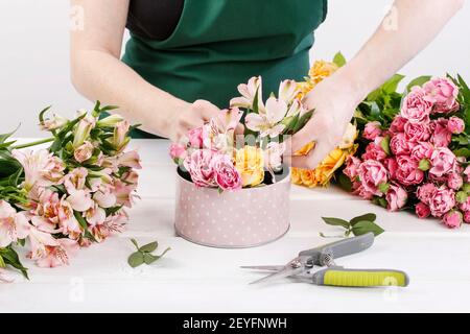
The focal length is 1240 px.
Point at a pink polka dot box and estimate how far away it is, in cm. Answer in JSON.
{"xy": [233, 213], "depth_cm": 145.4}
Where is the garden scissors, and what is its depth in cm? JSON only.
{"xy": [332, 268], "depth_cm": 137.7}
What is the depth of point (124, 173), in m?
1.499
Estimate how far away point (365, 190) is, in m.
1.621
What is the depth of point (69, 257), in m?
1.443
